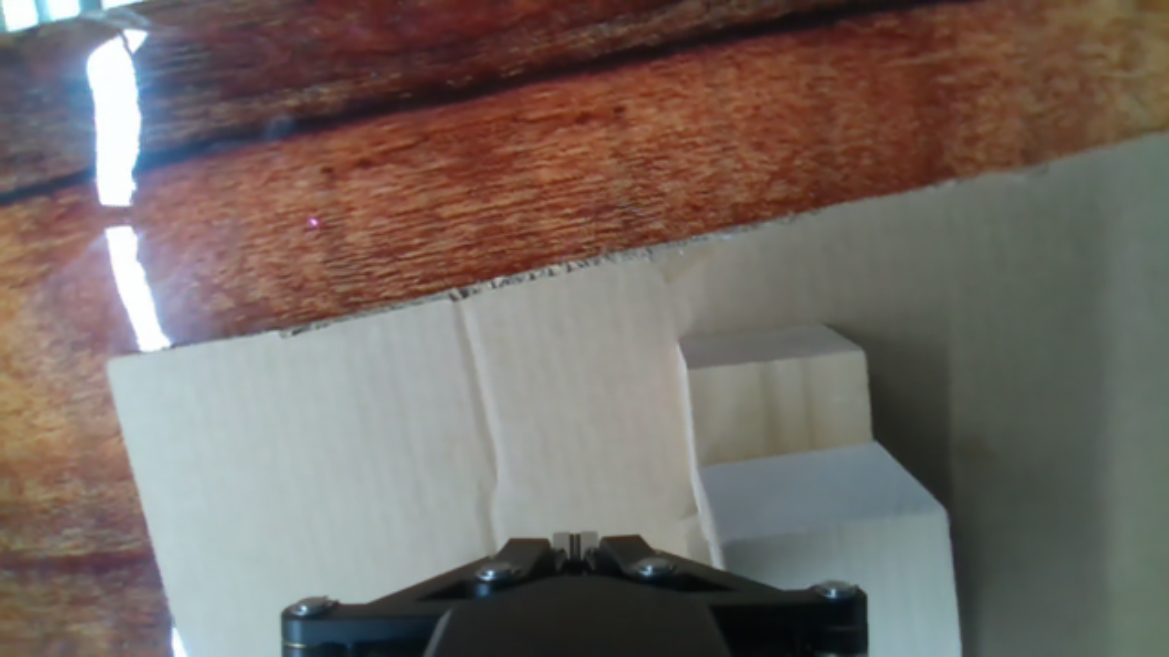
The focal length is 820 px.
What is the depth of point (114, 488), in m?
0.35
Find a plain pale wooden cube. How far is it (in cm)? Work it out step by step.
Position in the image: (780, 380)
Opposite edges: (690, 403), (867, 378)
Span in pixels = √((867 − 690)² + (403 − 378)²) = 179 px
Real span ≈ 5.8 cm
Depth = focal length × real span / span in pixels = 820 × 5.8 / 179 = 26.6 cm
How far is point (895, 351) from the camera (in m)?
0.33
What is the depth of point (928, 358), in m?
0.33
